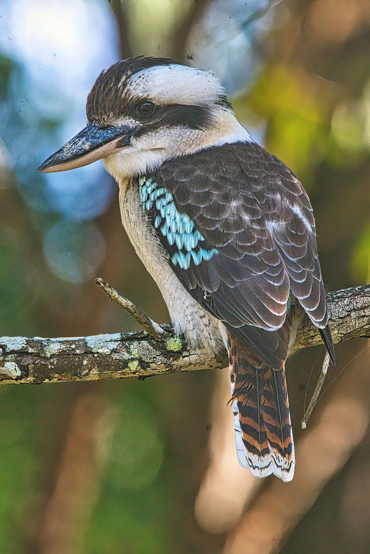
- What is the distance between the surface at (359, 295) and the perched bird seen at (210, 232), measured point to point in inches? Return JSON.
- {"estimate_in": 4.4}
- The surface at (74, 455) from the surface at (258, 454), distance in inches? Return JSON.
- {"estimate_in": 10.1}
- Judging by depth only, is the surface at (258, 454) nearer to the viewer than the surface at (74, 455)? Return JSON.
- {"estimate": true}
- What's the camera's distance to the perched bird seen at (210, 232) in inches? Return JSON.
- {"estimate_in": 20.2}
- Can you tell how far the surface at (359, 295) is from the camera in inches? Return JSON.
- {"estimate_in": 21.5}
